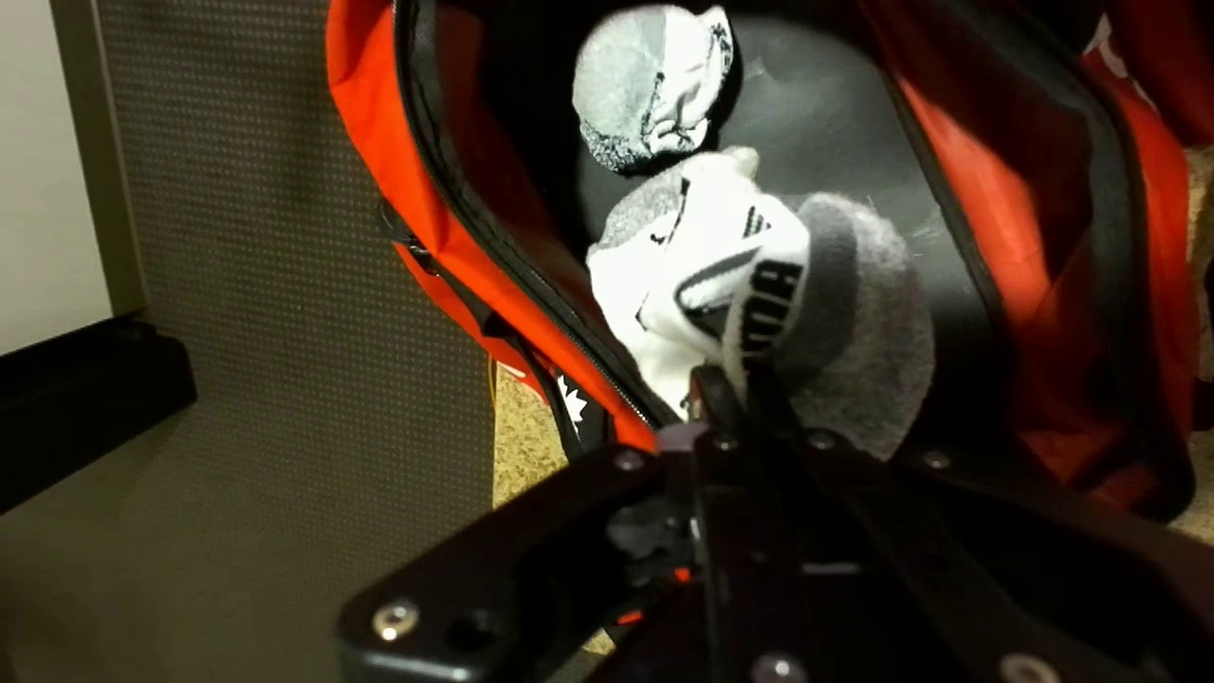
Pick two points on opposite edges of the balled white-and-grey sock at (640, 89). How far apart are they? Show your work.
Actual span ~ 8.5 cm
Edge pixels: (572, 85), (719, 94)
Span in pixels = sqrt((719 - 572)**2 + (94 - 85)**2) = 147 px
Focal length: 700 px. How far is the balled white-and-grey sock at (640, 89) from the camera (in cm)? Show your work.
Depth = focal length * actual span / span in pixels = 700 * 8.5 / 147 = 40.5 cm
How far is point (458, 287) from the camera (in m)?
0.301
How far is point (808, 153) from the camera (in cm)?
42.1
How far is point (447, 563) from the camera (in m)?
0.094
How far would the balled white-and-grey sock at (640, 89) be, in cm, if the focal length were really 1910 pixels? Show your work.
Depth = focal length * actual span / span in pixels = 1910 * 8.5 / 147 = 110.4 cm
